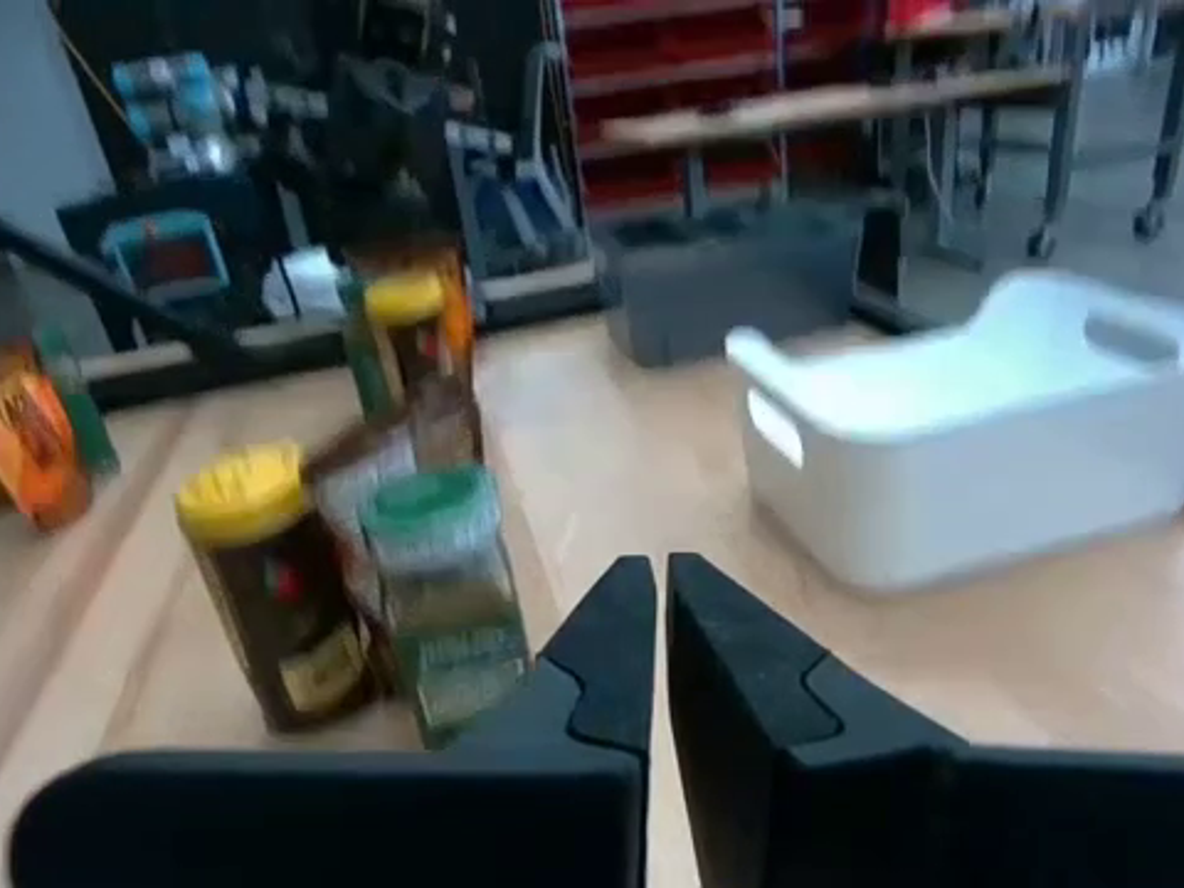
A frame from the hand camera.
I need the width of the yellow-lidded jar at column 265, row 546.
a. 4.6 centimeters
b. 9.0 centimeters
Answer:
a.
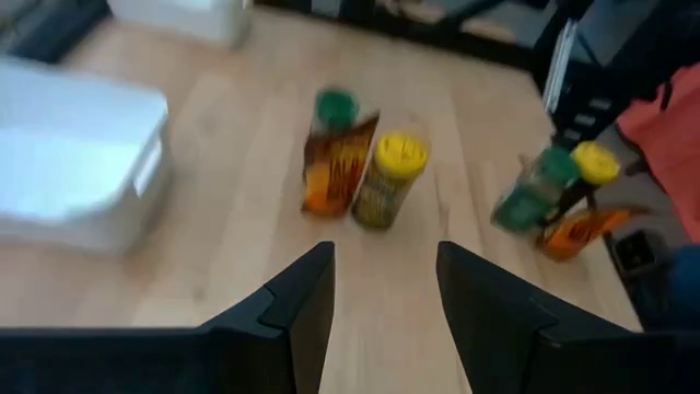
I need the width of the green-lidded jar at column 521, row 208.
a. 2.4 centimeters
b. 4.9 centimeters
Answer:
b.
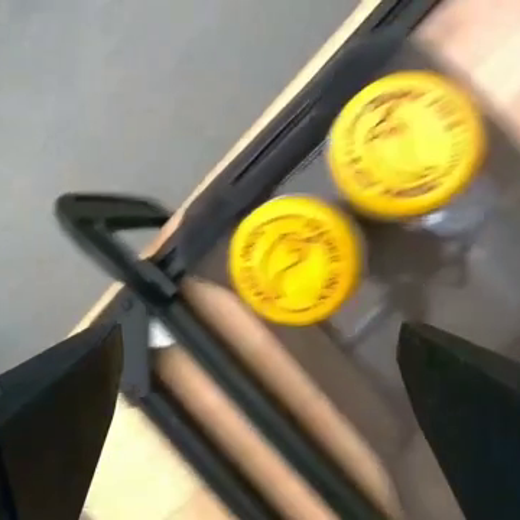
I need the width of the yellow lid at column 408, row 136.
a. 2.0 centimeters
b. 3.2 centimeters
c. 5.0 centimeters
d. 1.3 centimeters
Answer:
c.
